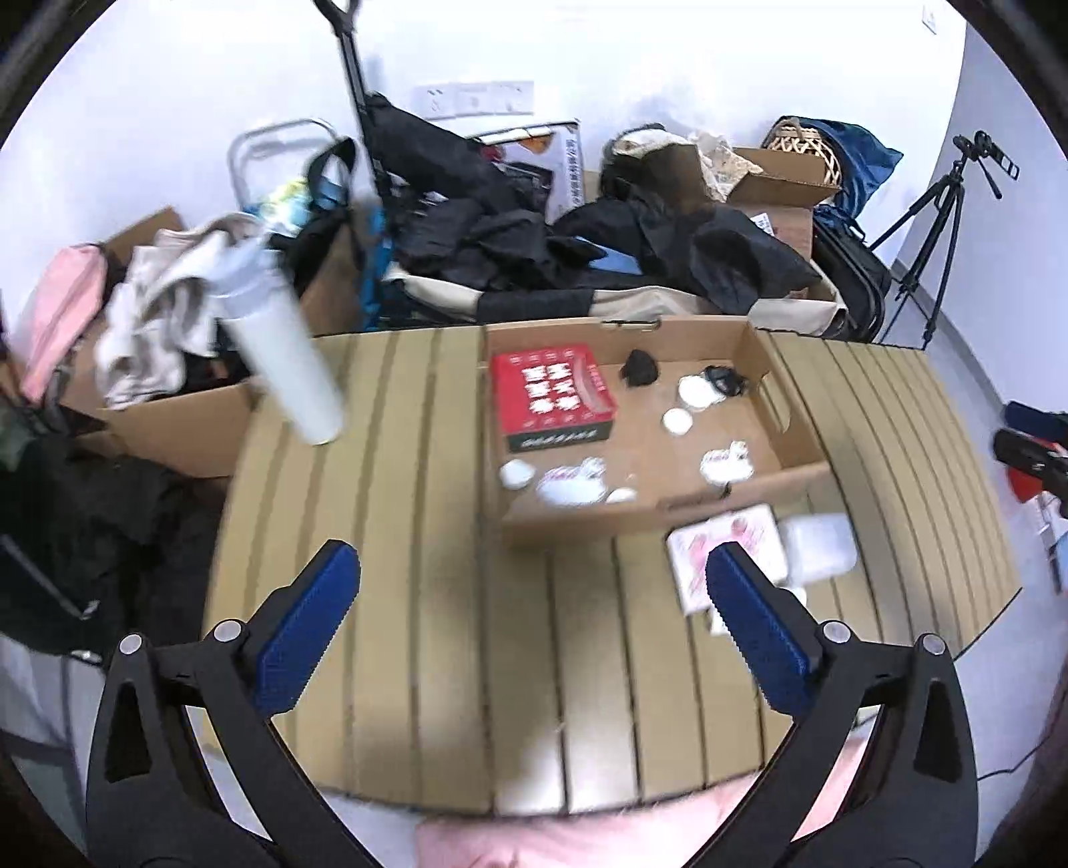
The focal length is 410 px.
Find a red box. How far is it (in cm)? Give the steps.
Position in the image: (551, 394)
Edge pixels: (496, 405), (608, 388)
Span in the image = sqrt((608 - 496)^2 + (405 - 388)^2) = 113 px
Actual span ≈ 10.8 cm
Depth = focal length * actual span / span in the image = 410 * 10.8 / 113 = 39.2 cm
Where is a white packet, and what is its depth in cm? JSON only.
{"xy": [822, 545], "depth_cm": 29.9}
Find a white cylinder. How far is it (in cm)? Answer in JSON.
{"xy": [288, 361], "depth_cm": 31.2}
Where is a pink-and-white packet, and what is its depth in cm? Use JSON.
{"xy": [754, 530], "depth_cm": 31.6}
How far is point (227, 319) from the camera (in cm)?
25.5
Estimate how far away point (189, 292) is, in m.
0.393
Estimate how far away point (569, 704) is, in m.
0.267
